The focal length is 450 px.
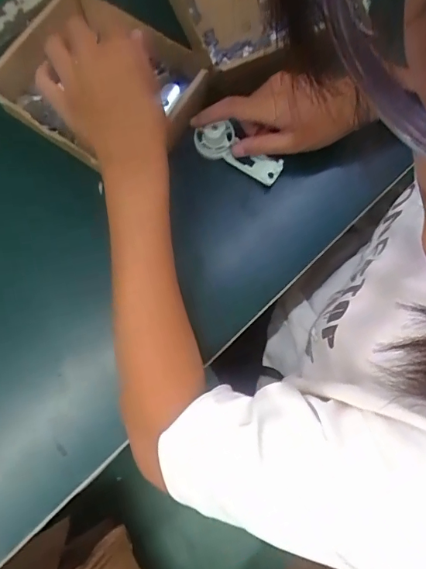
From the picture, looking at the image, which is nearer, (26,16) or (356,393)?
(356,393)

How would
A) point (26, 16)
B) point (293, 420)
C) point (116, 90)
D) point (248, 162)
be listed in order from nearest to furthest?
1. point (293, 420)
2. point (116, 90)
3. point (248, 162)
4. point (26, 16)

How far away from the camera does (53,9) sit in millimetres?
429

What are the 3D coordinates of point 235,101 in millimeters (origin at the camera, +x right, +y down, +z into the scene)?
(20, -167, 412)

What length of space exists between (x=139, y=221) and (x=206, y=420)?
0.16 metres

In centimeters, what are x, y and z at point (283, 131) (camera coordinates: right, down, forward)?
(6.5, -14.3, 41.9)

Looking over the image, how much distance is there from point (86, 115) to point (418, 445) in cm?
30.4

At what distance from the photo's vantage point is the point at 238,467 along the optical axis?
28.4cm

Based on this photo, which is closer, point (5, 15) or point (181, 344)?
point (181, 344)

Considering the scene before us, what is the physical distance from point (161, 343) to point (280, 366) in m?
0.16

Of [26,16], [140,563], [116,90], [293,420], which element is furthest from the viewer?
[140,563]

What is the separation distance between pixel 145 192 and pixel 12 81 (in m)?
0.21

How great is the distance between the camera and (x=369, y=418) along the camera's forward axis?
225 millimetres

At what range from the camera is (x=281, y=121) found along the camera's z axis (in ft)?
1.37

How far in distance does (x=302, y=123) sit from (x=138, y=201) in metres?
0.17

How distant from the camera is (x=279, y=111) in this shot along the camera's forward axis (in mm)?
410

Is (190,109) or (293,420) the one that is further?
(190,109)

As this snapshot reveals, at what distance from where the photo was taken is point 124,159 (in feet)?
1.17

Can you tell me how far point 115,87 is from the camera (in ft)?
1.08

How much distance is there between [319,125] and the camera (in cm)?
42.0

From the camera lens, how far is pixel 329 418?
0.797ft

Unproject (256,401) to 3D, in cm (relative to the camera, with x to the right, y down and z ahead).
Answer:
(2.9, 7.7, 29.9)

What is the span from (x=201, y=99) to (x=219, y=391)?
26.2cm
